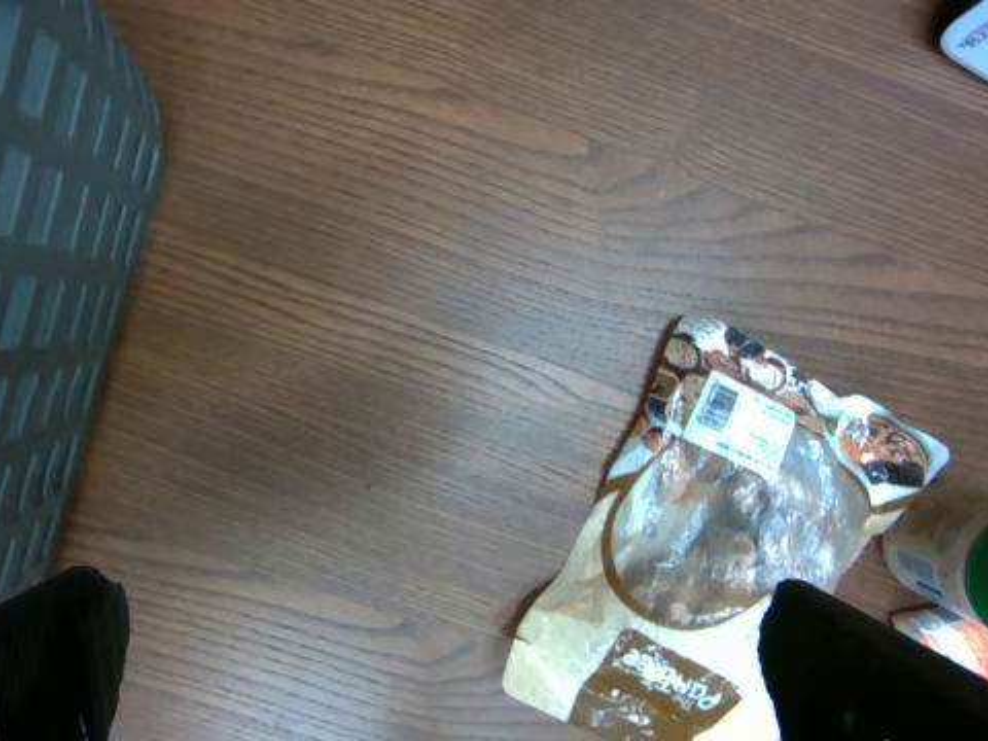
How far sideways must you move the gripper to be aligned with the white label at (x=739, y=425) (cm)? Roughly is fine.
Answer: right 16 centimeters
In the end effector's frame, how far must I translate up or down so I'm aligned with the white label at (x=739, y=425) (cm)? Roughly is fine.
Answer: down 11 centimeters
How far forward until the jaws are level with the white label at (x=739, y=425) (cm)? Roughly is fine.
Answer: 23 centimeters
